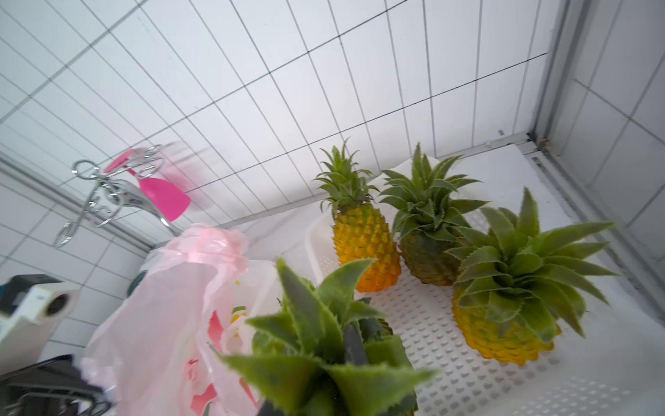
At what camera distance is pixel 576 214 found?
1.247 ft

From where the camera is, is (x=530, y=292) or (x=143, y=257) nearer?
(x=530, y=292)

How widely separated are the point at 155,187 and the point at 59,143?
24.0 cm

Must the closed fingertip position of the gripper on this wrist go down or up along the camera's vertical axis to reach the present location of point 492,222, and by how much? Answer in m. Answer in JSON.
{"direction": "up", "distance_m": 0.039}

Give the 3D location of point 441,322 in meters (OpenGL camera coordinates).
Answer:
(0.178, -0.162, -0.352)

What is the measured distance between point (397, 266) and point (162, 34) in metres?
0.53

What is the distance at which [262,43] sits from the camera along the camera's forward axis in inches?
15.40

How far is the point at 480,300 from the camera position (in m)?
0.21

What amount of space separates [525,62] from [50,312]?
71.3 cm

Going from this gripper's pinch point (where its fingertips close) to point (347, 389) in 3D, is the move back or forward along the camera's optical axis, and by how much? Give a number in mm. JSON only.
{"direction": "back", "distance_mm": 38}

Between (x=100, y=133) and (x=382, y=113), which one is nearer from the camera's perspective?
(x=382, y=113)

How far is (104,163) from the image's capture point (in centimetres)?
59.5

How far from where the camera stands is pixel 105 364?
0.24 meters

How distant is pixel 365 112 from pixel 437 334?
15.17 inches

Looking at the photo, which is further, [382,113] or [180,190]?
[180,190]

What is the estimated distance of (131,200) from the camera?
467 mm

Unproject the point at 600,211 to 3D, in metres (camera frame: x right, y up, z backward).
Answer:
(0.452, -0.006, -0.380)

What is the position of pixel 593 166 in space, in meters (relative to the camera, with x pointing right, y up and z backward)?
(0.450, 0.064, -0.388)

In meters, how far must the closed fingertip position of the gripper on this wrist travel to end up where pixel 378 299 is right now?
0.34

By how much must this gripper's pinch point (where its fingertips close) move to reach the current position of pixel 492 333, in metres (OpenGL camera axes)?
(0.168, -0.067, -0.137)

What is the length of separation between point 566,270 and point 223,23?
50.8 centimetres

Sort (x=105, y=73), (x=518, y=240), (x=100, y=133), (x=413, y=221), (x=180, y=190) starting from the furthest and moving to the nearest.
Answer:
(x=180, y=190) → (x=100, y=133) → (x=105, y=73) → (x=413, y=221) → (x=518, y=240)

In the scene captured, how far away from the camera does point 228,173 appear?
603 millimetres

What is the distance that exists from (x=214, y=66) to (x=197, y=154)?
0.21 meters

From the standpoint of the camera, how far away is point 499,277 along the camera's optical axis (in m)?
0.20

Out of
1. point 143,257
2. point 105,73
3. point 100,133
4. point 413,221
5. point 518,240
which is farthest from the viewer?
point 143,257

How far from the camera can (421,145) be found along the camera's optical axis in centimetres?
52.0
